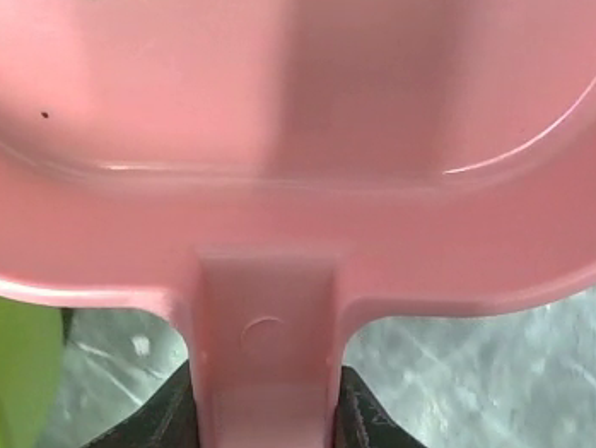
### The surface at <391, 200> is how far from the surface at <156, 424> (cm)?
6.1

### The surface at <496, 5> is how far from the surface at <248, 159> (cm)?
5.3

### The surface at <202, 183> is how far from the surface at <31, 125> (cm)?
3.4

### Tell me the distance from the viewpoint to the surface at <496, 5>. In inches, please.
4.9

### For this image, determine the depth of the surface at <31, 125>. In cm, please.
13.0

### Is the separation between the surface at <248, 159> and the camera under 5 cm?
No.

